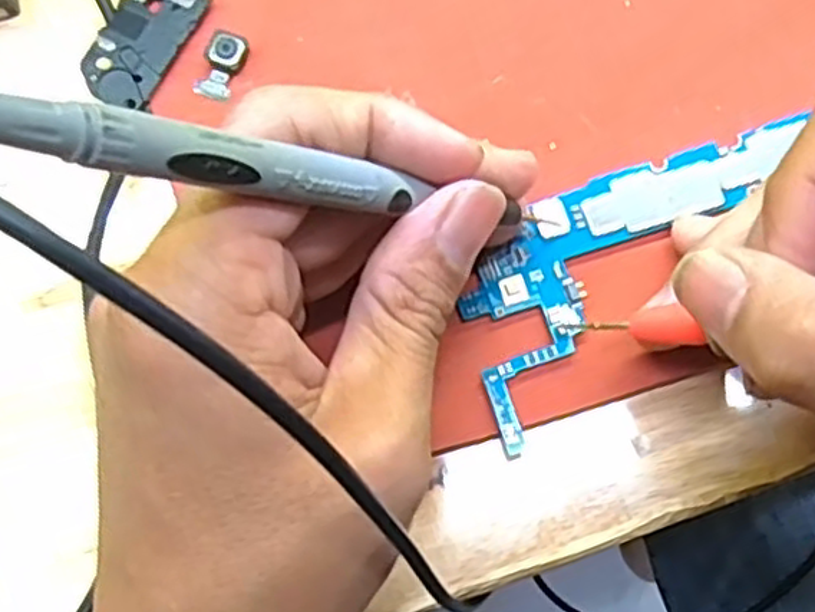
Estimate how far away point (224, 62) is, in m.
0.241
